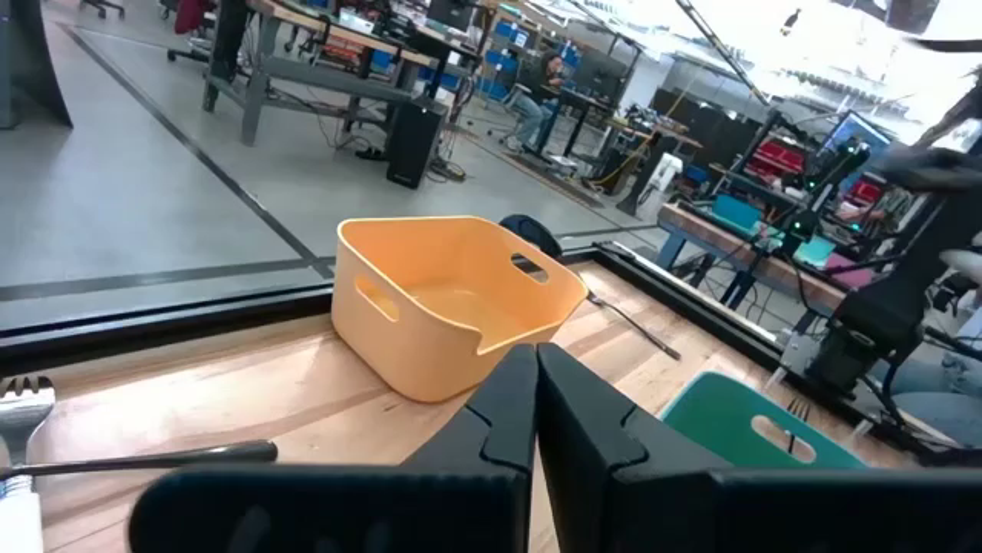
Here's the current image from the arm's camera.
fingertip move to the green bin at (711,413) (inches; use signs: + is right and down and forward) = [+6.2, +6.8, +9.1]
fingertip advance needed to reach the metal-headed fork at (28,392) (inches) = 4.2
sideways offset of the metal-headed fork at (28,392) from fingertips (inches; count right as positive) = -9.2
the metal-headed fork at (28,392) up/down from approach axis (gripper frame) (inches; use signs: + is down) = +3.0
